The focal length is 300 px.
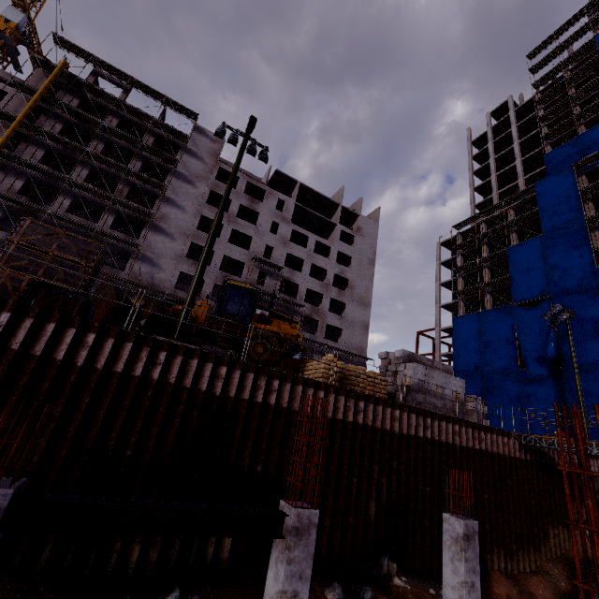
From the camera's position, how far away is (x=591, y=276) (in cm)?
3014

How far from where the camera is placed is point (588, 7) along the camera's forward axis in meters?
45.7

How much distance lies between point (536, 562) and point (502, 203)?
1665 inches

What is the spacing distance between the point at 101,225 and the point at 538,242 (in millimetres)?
49604

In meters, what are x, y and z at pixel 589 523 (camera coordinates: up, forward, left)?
(-1.95, 2.60, -2.52)

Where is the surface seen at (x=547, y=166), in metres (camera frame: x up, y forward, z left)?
(18.83, 42.28, -34.95)

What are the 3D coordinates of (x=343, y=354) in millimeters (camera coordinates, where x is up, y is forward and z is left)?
(-7575, 41438, -6151)

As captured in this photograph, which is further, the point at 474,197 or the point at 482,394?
the point at 474,197

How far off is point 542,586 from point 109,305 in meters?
22.8

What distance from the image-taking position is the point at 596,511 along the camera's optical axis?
2.69 metres

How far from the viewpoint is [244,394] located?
10352 millimetres

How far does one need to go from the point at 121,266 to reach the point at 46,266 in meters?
31.5

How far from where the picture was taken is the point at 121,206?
107 feet

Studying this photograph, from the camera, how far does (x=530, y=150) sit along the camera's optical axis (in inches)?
2005

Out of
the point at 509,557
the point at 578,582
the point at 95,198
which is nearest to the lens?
the point at 578,582

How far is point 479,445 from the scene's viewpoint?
50.4ft

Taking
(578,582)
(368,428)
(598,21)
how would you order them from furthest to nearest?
1. (598,21)
2. (368,428)
3. (578,582)

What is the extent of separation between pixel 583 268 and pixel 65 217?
52149 mm

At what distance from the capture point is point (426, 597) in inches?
366

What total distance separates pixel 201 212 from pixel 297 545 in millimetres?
37043

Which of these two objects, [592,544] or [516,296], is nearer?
[592,544]

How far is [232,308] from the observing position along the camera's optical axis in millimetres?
35844

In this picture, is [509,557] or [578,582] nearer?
[578,582]
